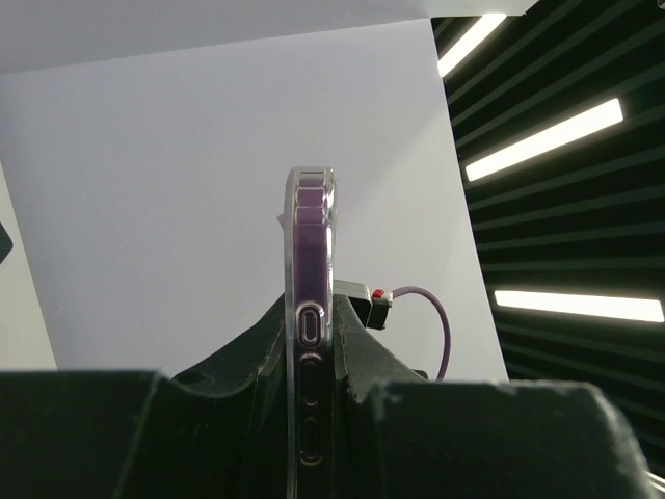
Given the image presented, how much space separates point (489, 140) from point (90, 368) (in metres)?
2.69

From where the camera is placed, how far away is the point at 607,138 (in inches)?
78.52

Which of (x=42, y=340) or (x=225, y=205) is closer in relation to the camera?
(x=42, y=340)

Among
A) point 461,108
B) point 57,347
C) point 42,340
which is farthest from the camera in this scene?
point 461,108

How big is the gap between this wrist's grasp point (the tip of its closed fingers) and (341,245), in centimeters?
76.6

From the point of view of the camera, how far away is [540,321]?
109.73 inches

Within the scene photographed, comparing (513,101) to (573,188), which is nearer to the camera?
(573,188)

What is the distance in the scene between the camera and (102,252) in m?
0.77

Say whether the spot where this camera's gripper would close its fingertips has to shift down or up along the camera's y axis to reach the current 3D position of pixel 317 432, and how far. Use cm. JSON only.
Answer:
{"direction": "down", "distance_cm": 2.3}

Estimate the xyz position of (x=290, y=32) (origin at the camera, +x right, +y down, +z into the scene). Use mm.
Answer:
(-87, -480, 880)

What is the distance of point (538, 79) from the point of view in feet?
7.41

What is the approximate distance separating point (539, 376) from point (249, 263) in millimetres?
2850

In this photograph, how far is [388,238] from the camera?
0.95 meters

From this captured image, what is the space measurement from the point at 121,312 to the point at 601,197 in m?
2.30

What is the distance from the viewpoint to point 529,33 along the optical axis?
7.323ft

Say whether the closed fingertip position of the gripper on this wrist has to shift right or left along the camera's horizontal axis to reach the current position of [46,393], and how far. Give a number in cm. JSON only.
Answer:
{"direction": "left", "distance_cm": 1.9}

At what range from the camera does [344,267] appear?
913 mm

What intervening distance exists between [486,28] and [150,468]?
2923 millimetres

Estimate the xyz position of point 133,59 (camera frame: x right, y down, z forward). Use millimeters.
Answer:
(-392, -387, 806)

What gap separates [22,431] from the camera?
0.104 feet

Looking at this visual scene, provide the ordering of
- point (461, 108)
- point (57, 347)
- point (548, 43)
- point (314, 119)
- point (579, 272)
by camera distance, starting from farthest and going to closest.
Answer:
point (461, 108) → point (579, 272) → point (548, 43) → point (314, 119) → point (57, 347)

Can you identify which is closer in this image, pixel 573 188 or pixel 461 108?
pixel 573 188

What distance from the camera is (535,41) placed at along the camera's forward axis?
221.4 cm

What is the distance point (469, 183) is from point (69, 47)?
276.6 cm

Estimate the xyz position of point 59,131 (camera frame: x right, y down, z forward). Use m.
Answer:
(-0.510, -0.231, 0.761)

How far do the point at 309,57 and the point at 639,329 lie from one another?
2.26 m

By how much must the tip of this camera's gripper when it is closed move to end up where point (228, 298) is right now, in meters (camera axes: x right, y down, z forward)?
(-0.202, 0.073, 0.678)
